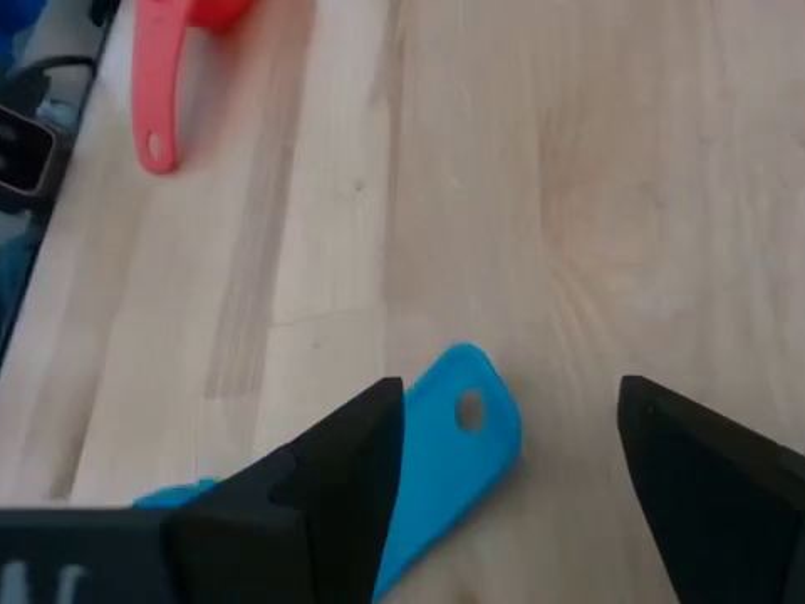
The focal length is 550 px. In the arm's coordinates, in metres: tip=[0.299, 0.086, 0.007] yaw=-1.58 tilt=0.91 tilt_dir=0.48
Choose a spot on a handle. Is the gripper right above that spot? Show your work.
Handle: pixel (146, 86)
Spot straight below the gripper: (525, 407)
Gap right in the picture ≈ -0.159 m
Gap up in the picture ≈ 0.154 m
Picture right, in the arm's axes = (cos(yaw), sin(yaw)) = (cos(-1.58), sin(-1.58)) = (-0.009, -1.000)
Picture up, in the arm's axes = (-sin(yaw), cos(yaw)) = (1.000, -0.009)
Move = gap right × picture right + gap up × picture up = -0.159 × (-0.009, -1.000) + 0.154 × (1.000, -0.009) = (0.155, 0.158) m
New position = tip + move = (0.299, 0.086) + (0.155, 0.158) = (0.454, 0.244) m
Distance to move = √(0.155² + 0.158²) = 0.221 m
Lined up (within 0.02 m)? 0.221 ≥ 0.02, so no
